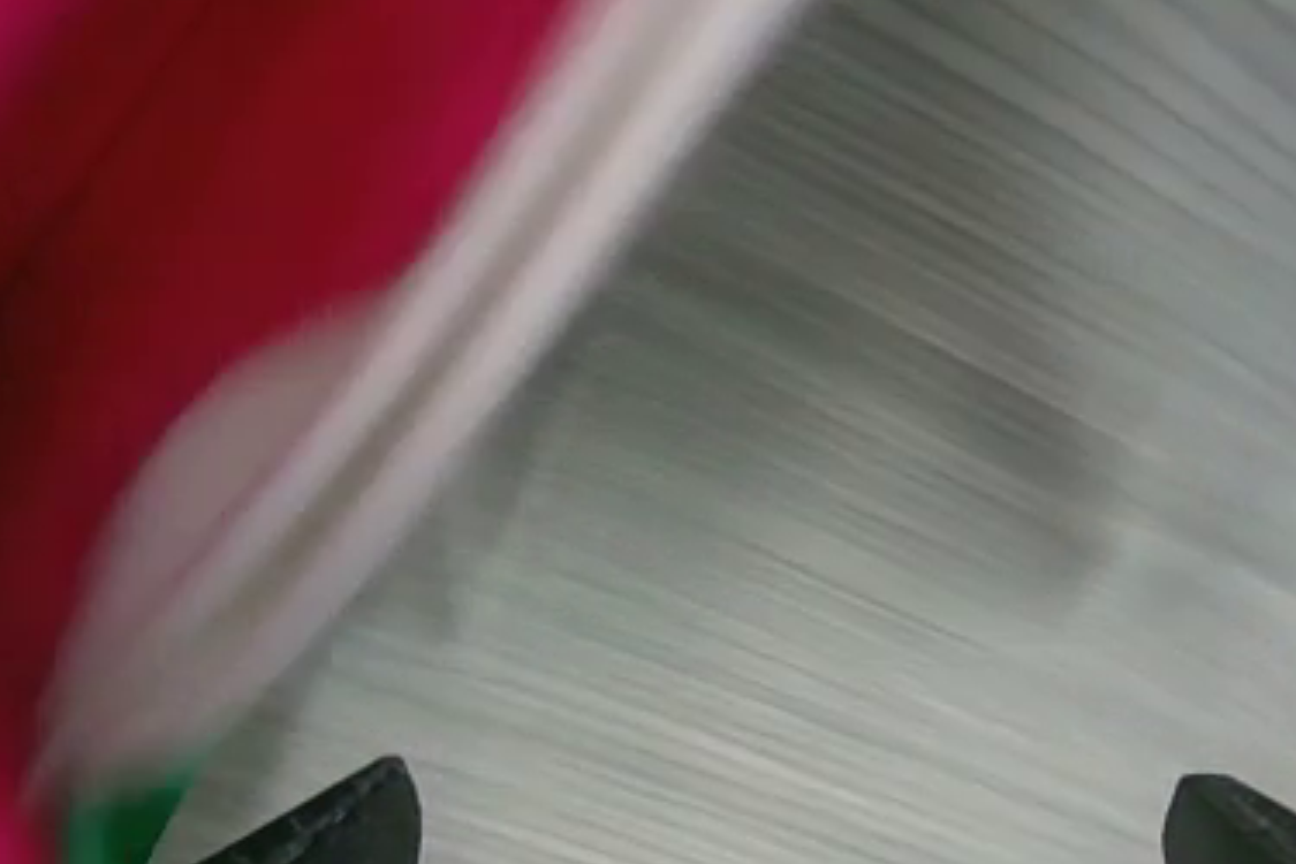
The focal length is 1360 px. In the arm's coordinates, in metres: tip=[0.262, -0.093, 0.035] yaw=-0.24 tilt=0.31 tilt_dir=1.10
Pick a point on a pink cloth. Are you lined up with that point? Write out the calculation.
Pink cloth: at (112, 84)
Going straight down, the gripper lands at: (789, 664)
Offset right in the image ≈ -0.064 m
Offset up in the image ≈ 0.071 m
Image right, in the arm's axes = (cos(yaw), sin(yaw)) = (cos(-0.24), sin(-0.24)) = (0.971, -0.238)
Image up, in the arm's axes = (-sin(yaw), cos(yaw)) = (0.238, 0.971)
Move = offset right · image right + offset up · image up = -0.064 · (0.971, -0.238) + 0.071 · (0.238, 0.971) = (-0.045, 0.084) m
Goal = tip + move = (0.262, -0.093) + (-0.045, 0.084) = (0.217, -0.009) m
Length of the move = √((-0.045)² + 0.084²) = 0.095 m
Lined up (within 0.02 m)? 0.095 ≥ 0.02, so no
